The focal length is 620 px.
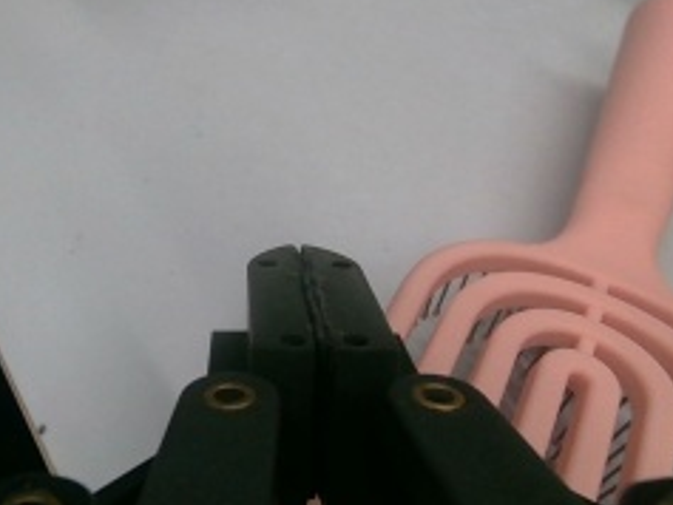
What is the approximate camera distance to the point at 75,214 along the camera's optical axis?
0.160 metres

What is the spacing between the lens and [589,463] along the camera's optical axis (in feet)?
0.336

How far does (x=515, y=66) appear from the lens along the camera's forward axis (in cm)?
22.3

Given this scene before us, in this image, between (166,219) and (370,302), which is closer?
(370,302)

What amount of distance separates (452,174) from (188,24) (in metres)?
0.106

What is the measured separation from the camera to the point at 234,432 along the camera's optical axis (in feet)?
0.214

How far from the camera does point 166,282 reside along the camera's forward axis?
0.152 meters

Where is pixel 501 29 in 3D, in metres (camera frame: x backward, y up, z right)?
(-0.236, 0.080, 0.058)

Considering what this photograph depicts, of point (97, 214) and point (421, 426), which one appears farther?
point (97, 214)

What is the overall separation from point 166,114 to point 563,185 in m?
0.120

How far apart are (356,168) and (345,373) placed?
113 mm

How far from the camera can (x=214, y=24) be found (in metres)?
0.216

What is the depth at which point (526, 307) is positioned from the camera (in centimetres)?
13.7

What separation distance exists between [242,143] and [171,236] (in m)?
0.040

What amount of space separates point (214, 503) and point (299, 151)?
141 millimetres

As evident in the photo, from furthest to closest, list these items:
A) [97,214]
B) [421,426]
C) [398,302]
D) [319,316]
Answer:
[97,214] → [398,302] → [319,316] → [421,426]

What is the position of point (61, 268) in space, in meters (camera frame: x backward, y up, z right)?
(-0.149, -0.004, -0.070)

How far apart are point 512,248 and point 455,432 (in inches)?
3.41

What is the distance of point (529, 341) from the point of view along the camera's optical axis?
124mm

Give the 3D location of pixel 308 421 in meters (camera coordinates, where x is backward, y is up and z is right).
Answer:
(-0.080, -0.022, -0.004)

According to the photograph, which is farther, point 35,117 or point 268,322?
point 35,117

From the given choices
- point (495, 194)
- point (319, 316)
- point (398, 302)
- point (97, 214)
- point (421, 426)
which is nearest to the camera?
point (421, 426)

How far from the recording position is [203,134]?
0.184 metres
